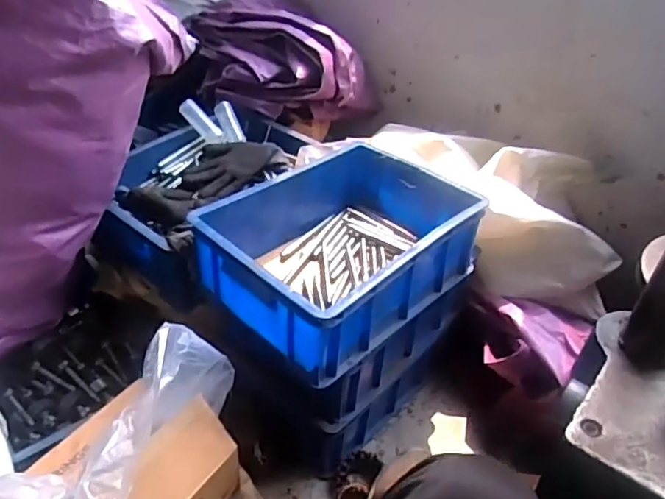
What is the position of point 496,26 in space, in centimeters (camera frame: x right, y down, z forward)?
(35.7, -48.4, 124.8)

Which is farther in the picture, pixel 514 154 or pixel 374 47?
pixel 374 47

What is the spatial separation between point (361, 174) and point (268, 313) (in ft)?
1.298

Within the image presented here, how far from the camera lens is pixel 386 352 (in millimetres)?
920

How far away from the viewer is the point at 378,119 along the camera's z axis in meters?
1.452

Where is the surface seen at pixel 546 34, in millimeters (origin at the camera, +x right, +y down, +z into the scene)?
(442, -442, 1186)

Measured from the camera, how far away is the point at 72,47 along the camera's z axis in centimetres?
64.2

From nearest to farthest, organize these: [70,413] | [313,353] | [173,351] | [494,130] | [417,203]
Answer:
[173,351] → [313,353] → [70,413] → [417,203] → [494,130]

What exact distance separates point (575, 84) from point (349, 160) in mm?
507

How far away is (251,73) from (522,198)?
22.83 inches

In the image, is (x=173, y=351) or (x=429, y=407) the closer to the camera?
(x=173, y=351)

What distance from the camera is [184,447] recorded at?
2.350 ft

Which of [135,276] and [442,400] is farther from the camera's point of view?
[442,400]

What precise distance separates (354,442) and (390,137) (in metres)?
0.604

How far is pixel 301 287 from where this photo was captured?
0.933 m

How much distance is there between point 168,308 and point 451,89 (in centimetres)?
81.2

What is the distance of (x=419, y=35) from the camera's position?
134.0cm

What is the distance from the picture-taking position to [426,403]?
112.7cm

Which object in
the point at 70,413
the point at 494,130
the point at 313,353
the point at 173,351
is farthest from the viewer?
the point at 494,130

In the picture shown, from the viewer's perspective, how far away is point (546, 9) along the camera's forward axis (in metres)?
1.173

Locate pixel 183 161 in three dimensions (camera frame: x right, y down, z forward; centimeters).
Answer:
(-28.6, -16.9, 110.4)

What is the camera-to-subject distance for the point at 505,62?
1.258m

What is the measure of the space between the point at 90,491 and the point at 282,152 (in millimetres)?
699
